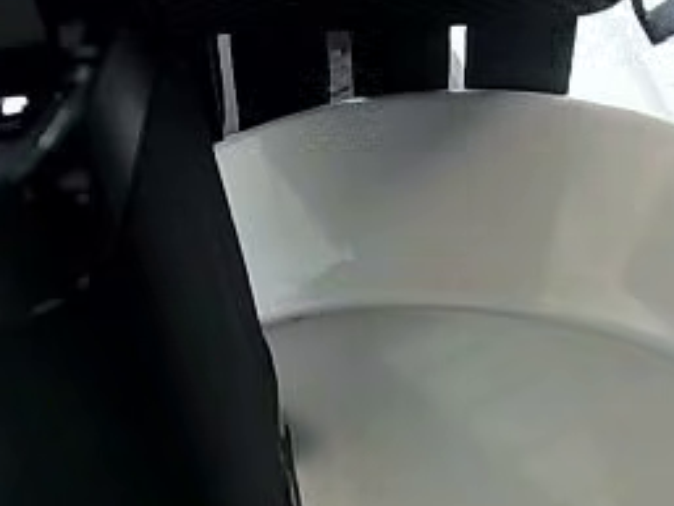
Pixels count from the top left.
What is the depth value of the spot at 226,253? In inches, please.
2.7 in

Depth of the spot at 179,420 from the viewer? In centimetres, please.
6.4 cm

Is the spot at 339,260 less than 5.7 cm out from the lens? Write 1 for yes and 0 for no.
0

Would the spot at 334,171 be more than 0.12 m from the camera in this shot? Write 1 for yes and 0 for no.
0

